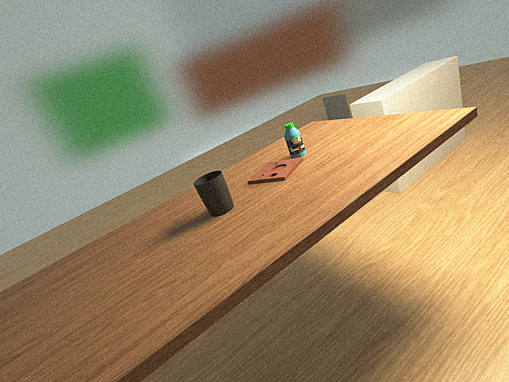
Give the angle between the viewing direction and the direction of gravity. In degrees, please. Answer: 69 degrees
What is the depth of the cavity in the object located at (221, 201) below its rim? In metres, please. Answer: 0.100 m
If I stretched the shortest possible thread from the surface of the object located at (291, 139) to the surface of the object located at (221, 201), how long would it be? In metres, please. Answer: 0.290 m
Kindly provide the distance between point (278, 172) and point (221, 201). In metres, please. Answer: 0.221 m
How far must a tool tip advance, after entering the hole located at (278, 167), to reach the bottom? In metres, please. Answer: 0.007 m
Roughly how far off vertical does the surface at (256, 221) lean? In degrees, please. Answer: 90 degrees
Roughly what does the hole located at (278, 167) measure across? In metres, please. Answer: 0.053 m
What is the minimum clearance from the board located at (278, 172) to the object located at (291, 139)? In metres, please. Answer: 0.027 m
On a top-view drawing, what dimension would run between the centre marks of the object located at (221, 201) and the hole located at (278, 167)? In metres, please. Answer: 0.239 m
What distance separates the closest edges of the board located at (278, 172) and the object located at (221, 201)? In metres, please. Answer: 0.113 m
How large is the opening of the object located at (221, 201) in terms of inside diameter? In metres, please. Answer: 0.080 m
